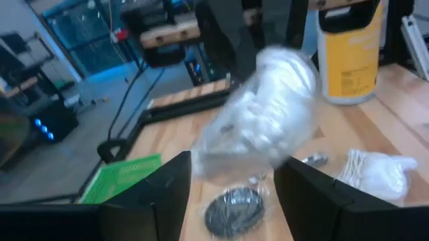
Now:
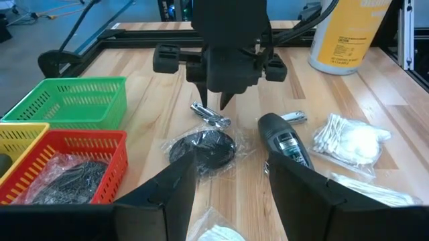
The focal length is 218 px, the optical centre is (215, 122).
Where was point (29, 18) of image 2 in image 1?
[90, 105]
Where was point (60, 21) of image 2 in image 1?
[111, 101]
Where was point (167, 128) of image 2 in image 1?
[200, 191]
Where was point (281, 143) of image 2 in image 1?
hidden
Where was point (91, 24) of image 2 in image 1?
[135, 97]
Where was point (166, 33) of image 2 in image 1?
[191, 101]
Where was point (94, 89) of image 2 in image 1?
[138, 167]
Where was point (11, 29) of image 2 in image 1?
[79, 117]
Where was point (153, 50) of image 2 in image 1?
[181, 119]
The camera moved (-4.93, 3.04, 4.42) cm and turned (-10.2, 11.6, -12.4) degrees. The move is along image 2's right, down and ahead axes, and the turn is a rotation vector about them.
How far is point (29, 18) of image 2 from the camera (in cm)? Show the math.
Match in image 1: (90, 105)
Lens distortion: small
With the camera's turn undone = (90, 105) rotated by (10.2, -11.6, 12.4) degrees = (28, 21)
Shift in y = 21 - 18 = 3 px, too small to triangulate
Depth ≈ 331.4 cm
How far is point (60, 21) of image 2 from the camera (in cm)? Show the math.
Match in image 1: (111, 101)
Lens distortion: small
With the camera's turn undone = (111, 101) rotated by (10.2, -11.6, 12.4) degrees = (57, 24)
Shift in x = 57 - 60 = -3 px, too small to triangulate
Depth ≈ 325.9 cm
